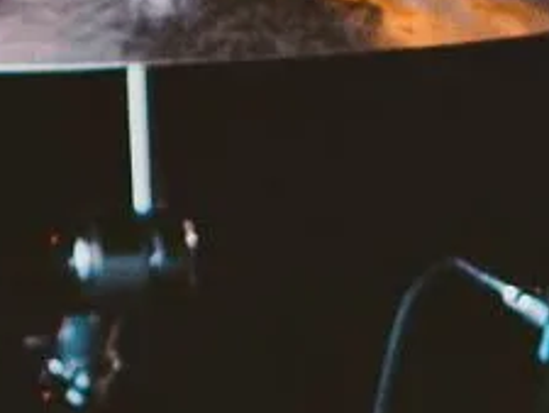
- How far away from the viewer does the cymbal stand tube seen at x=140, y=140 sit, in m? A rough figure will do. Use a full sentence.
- The cymbal stand tube seen at x=140, y=140 appears at a camera distance of 1.6 m.
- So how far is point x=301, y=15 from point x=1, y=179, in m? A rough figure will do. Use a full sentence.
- Between point x=301, y=15 and point x=1, y=179, the distance is 0.4 m.
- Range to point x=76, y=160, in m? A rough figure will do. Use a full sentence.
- The camera sees point x=76, y=160 at a depth of 1.8 m.
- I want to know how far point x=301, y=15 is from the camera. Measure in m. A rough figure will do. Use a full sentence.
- The photo places point x=301, y=15 at a depth of 1.4 m.
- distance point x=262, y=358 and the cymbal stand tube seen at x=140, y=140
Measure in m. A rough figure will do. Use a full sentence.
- The distance of point x=262, y=358 from the cymbal stand tube seen at x=140, y=140 is about 0.3 m.
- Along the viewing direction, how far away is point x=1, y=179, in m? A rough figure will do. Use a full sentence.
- From where the picture was taken, point x=1, y=179 is about 1.8 m away.
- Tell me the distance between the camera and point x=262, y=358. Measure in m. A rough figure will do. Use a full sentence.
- Point x=262, y=358 has a depth from the camera of 1.9 m.
